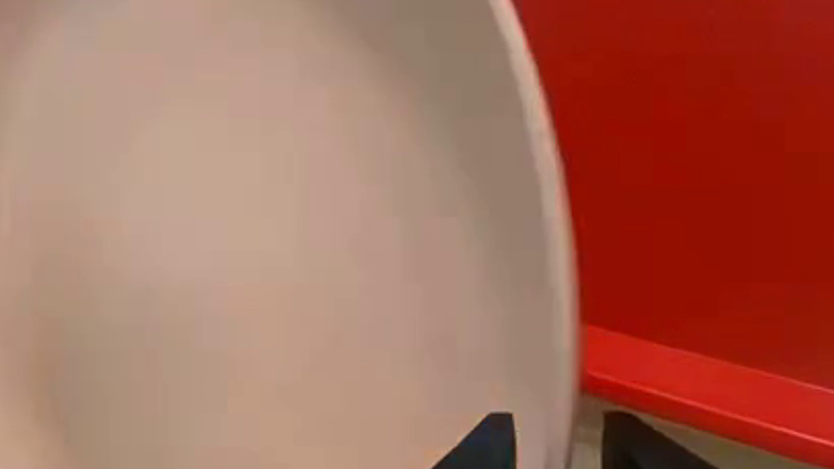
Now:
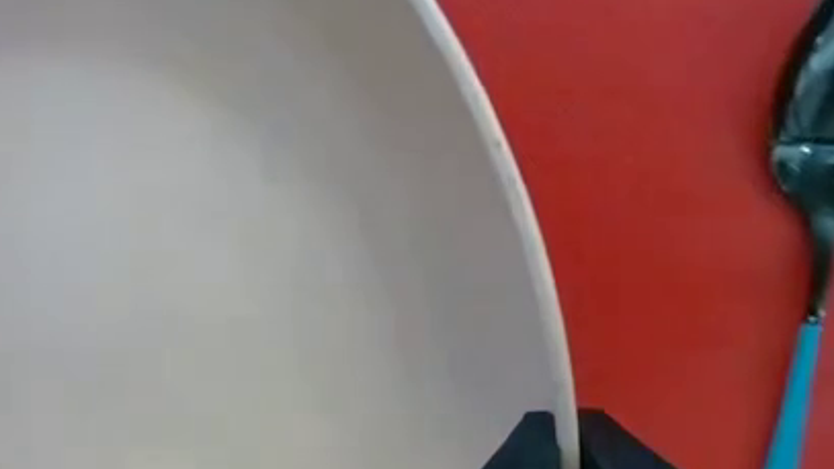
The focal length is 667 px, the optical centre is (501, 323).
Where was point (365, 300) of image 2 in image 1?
out of view
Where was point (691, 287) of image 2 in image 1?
out of view
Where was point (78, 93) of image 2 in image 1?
out of view
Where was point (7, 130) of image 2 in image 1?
out of view
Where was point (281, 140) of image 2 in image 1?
out of view
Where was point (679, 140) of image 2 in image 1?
out of view
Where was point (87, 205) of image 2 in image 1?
out of view
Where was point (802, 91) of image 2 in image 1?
out of view
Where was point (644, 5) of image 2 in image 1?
out of view
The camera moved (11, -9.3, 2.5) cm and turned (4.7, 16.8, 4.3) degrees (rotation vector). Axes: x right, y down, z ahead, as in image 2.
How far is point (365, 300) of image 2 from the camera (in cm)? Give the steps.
In image 1: out of view, so can't triangulate
Depth: about 13.3 cm
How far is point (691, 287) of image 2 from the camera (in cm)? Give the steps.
In image 1: out of view, so can't triangulate
Depth: about 19.5 cm
